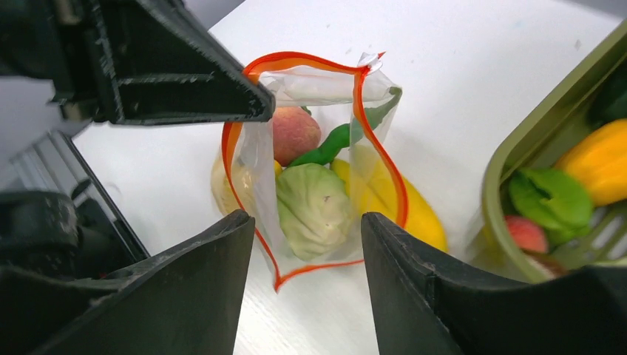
1. whats the distance gripper tips -> the cabbage at column 312, row 199
Options: 14.4cm | 21.9cm
14.4cm
2. how much further forward from the jaw tips to the yellow pepper at column 593, row 162
Options: 5.7cm | 25.1cm | 12.0cm | 52.5cm
12.0cm
3. My fingers vs the yellow pepper at column 593, row 162: how far apart, left to right?
Options: left 26.9cm | right 26.9cm
right 26.9cm
